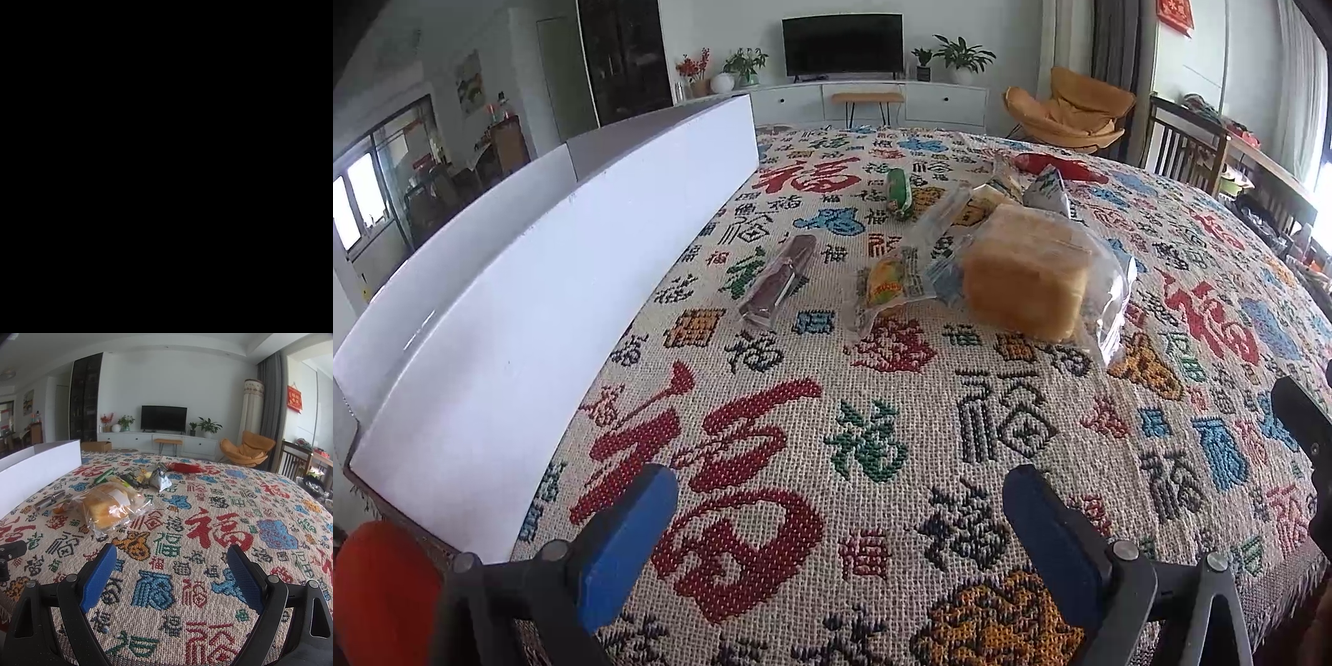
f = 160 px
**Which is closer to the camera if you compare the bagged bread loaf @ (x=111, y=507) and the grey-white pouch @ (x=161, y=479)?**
bagged bread loaf

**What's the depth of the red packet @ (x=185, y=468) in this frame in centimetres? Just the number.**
48.1

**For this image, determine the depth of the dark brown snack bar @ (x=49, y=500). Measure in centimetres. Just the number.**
27.7

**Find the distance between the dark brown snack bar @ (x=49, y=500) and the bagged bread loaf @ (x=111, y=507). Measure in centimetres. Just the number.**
18.6

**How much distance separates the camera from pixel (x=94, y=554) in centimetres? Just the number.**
18.7

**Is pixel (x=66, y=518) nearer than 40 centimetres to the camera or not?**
yes

